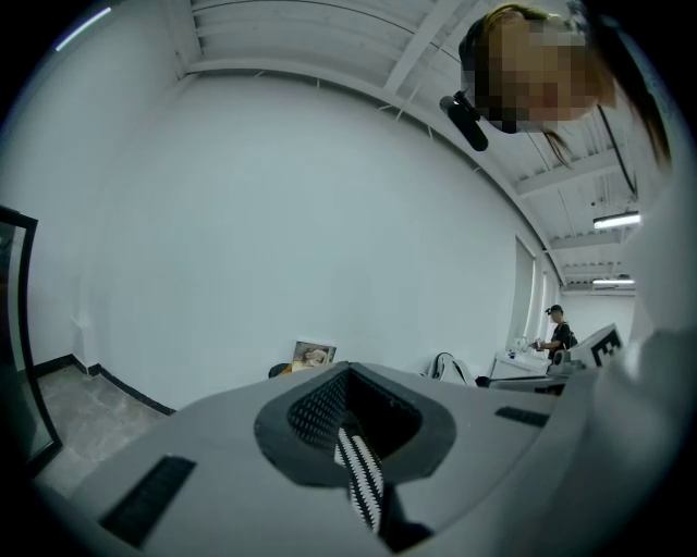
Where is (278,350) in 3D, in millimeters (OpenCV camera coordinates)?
(-362, 369, 775)

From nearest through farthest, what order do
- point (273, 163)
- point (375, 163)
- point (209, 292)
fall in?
1. point (209, 292)
2. point (273, 163)
3. point (375, 163)

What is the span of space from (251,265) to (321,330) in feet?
1.609

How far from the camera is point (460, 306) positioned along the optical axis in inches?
45.15

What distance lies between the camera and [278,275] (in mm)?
788

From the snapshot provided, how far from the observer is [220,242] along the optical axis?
2.306ft

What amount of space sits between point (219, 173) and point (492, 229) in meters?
2.328

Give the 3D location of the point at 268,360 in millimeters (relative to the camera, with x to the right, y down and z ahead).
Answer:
(-415, 422, 756)

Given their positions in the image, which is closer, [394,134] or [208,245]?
[208,245]

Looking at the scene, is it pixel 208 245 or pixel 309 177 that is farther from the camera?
pixel 309 177

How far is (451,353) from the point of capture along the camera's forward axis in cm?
111.9

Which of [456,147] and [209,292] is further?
[456,147]

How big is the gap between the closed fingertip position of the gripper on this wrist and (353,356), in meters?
0.868

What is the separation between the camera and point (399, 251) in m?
0.987

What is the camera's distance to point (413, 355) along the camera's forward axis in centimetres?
100.7

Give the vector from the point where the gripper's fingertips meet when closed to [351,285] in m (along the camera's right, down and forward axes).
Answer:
(0.007, -0.022, 0.785)

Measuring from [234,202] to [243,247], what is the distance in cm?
25.7

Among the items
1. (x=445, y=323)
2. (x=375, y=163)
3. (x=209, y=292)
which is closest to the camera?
(x=209, y=292)

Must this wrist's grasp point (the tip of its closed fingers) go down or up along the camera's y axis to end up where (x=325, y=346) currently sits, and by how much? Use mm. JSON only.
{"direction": "down", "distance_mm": 296}

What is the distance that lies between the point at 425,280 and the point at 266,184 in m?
1.132

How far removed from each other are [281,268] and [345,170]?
2.316 feet

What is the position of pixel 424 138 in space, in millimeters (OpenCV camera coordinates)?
(678, -1268, 1125)

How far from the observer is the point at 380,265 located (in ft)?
3.110

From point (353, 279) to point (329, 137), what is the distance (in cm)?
94.6

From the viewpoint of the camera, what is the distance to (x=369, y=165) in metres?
0.953

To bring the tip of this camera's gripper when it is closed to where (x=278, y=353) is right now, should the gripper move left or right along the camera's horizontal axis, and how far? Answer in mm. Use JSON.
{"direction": "left", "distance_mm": 371}

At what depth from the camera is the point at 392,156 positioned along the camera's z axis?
1010 mm
